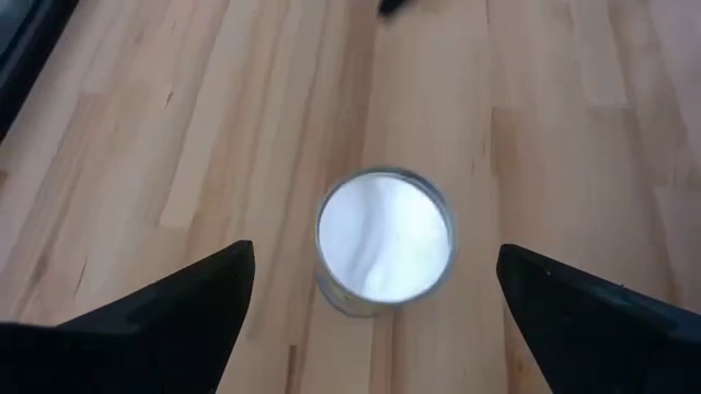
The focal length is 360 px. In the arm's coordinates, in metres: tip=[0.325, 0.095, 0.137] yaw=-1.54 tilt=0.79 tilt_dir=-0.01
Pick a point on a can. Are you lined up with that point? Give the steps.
Can: pixel (386, 223)
Where the gripper would land if lowered vertically: (370, 295)
Offset right in the image ≈ 0.008 m
Offset up in the image ≈ 0.034 m
Image right, in the arm's axes = (cos(yaw), sin(yaw)) = (cos(-1.54), sin(-1.54)) = (0.031, -1.000)
Image up, in the arm's axes = (-sin(yaw), cos(yaw)) = (1.000, 0.031)
Move = offset right × image right + offset up × image up = 0.008 × (0.031, -1.000) + 0.034 × (1.000, 0.031) = (0.034, -0.007) m
Target = tip + move = (0.325, 0.095) + (0.034, -0.007) = (0.359, 0.088) m
Length of the move = √(0.034² + (-0.007)²) = 0.035 m
Lined up (within 0.02 m)? 0.035 ≥ 0.02, so no
